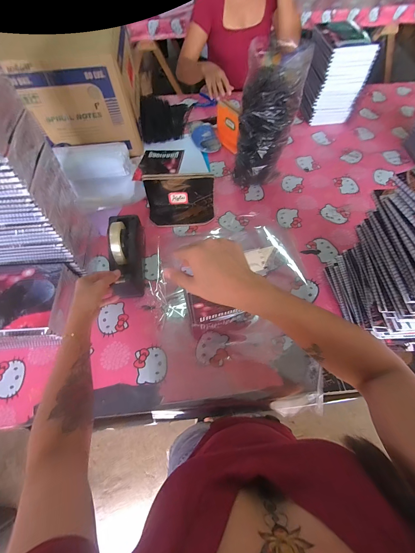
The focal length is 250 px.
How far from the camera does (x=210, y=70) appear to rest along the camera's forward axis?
954 millimetres

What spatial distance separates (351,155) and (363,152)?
77mm

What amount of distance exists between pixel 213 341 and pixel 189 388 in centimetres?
11.8

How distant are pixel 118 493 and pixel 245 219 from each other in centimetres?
135.4

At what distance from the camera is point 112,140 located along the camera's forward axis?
849 millimetres

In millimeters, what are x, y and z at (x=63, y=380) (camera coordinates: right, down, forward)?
(-223, 162, 384)

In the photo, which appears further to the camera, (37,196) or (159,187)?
(159,187)

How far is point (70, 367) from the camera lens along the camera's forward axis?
40.1cm

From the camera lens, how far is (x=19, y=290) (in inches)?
20.68

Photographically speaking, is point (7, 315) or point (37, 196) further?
point (7, 315)

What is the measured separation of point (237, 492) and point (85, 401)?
0.27 metres

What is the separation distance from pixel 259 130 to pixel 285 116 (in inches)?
2.86

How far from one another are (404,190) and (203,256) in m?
0.34

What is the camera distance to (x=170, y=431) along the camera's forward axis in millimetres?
1292

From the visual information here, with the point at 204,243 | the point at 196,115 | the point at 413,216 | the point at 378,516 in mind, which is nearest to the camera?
the point at 378,516

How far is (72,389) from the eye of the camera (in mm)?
384

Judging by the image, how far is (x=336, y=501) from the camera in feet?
0.65

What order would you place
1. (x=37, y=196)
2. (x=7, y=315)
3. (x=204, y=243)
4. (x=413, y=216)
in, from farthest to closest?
(x=7, y=315) → (x=37, y=196) → (x=413, y=216) → (x=204, y=243)

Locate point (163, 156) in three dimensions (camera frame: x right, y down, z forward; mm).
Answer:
(-161, -442, 910)

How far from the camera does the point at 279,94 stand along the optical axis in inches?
23.38

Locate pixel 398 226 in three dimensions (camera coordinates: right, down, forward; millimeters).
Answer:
(310, -81, 401)

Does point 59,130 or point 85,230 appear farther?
point 59,130

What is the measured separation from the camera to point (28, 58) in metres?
0.66
